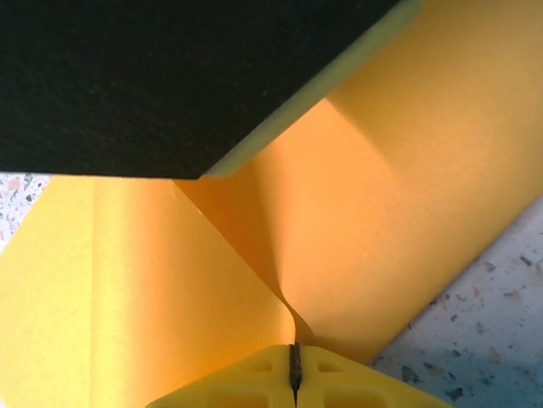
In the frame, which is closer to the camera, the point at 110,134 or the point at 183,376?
the point at 110,134

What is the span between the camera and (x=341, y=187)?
91 millimetres

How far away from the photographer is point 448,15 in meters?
0.084

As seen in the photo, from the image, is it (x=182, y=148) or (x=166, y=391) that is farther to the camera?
(x=166, y=391)

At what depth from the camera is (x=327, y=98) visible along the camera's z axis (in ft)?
0.304

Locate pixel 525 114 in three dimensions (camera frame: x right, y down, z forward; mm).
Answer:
(51, -18, 79)

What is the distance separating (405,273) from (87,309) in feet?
0.293

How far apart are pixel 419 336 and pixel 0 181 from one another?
0.130 metres

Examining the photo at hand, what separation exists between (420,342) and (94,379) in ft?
0.286

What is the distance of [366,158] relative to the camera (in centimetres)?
9.0

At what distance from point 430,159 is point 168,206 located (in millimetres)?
63

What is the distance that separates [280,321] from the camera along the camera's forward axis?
3.72 inches

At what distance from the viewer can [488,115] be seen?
0.081 meters

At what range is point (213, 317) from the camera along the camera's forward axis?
0.098 metres

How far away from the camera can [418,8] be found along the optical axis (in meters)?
0.047

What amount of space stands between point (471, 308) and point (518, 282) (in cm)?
1.1

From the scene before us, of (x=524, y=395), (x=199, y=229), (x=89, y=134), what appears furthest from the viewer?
(x=199, y=229)

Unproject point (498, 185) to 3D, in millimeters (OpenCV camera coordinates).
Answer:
(47, -4, 81)

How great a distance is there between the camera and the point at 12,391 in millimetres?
127

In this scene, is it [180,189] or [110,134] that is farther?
[180,189]

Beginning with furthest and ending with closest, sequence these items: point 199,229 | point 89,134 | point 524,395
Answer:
point 199,229 > point 524,395 > point 89,134

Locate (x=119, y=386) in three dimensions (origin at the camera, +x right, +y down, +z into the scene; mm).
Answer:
(-40, 48, 106)

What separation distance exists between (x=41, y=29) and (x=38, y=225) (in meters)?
0.106
